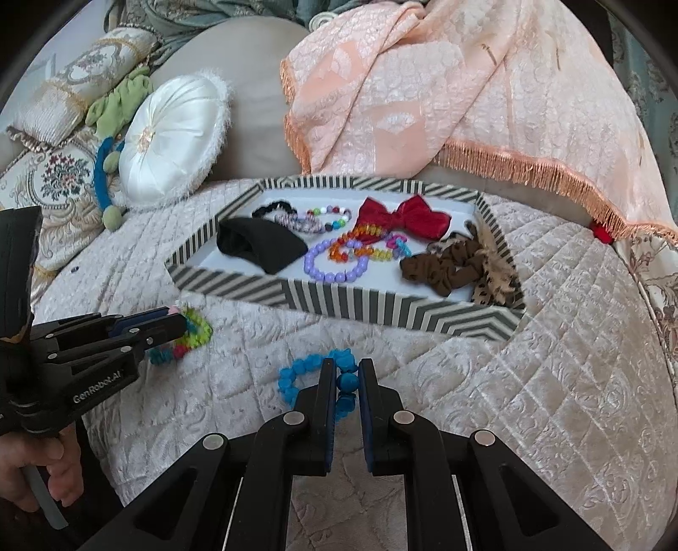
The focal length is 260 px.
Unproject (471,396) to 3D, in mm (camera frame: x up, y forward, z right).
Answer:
(-63, 149, 86)

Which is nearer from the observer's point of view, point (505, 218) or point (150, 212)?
point (505, 218)

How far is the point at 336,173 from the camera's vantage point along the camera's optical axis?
45.9 cm

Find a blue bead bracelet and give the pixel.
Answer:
(312, 372)

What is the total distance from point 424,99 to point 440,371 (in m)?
0.42

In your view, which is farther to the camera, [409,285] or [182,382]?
[409,285]

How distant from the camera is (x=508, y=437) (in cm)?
12.3

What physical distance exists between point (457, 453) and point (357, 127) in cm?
50.4

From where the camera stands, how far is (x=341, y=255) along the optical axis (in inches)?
10.06

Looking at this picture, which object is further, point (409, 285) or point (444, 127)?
point (444, 127)

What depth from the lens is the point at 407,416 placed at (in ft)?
0.25

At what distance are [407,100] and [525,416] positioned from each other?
1.531 feet

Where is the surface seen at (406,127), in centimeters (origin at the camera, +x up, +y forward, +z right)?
(29.3, 36.2, 11.0)

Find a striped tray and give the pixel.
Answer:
[339, 301]

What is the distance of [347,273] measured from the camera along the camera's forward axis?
0.757 ft

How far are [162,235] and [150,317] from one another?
297 millimetres

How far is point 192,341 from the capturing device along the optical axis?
189 millimetres

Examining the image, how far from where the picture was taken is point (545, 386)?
0.14 meters

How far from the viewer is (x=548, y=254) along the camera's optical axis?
0.25 metres
